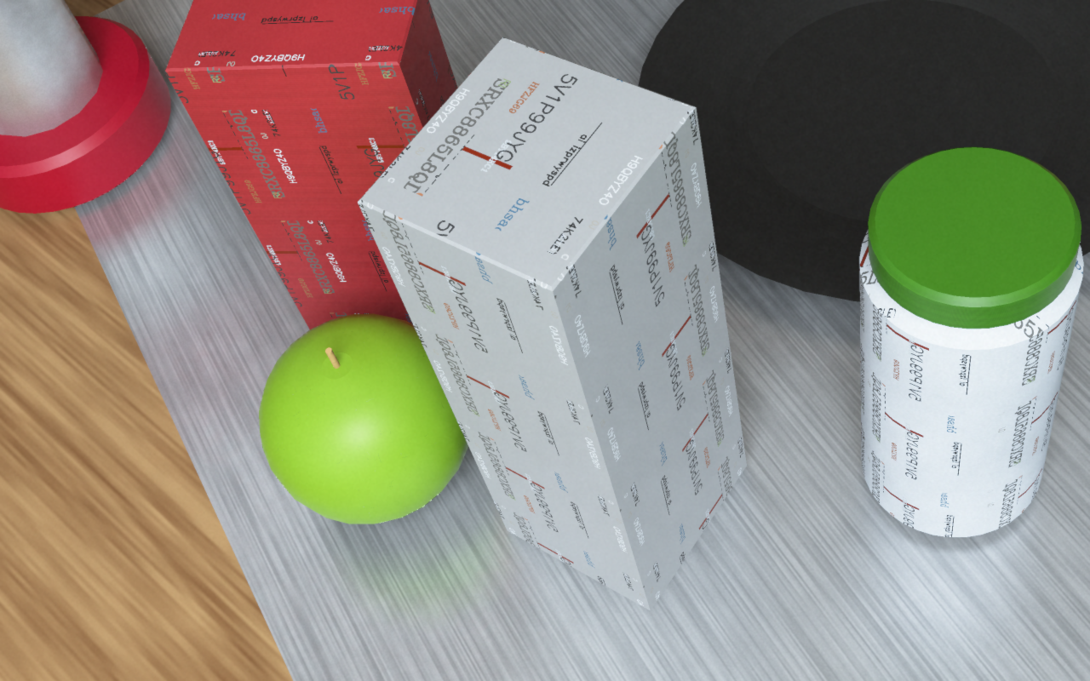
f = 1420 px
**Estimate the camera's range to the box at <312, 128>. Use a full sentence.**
The estimated depth of the box at <312, 128> from the camera is 50.1 cm.

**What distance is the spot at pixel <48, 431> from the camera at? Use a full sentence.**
From the lens, the spot at pixel <48, 431> is about 63.3 cm away.

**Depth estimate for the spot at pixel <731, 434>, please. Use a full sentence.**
The camera sees the spot at pixel <731, 434> at a depth of 52.7 cm.

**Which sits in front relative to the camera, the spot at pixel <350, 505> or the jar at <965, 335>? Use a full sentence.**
Of the two, the spot at pixel <350, 505> and the jar at <965, 335>, the one nearest the camera is the jar at <965, 335>.

